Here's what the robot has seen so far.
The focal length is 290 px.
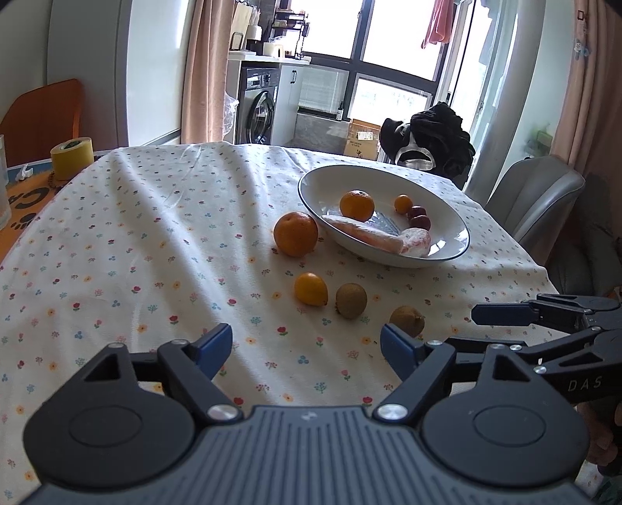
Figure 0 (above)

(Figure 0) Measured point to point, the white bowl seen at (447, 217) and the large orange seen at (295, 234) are 21.3 centimeters apart.
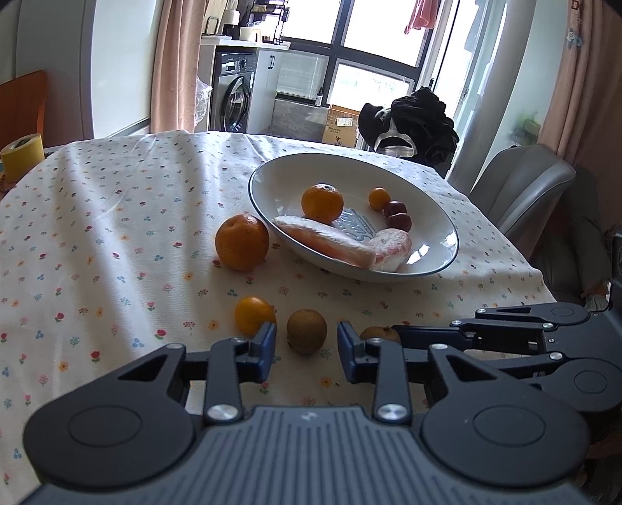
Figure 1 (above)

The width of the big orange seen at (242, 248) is 4.0 centimeters.
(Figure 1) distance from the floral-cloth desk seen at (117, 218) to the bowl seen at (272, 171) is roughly 16.4 centimeters
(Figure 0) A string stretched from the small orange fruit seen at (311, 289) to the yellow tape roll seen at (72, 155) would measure 43.3 centimeters.
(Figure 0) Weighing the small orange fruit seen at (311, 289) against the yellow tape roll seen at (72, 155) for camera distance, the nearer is the small orange fruit.
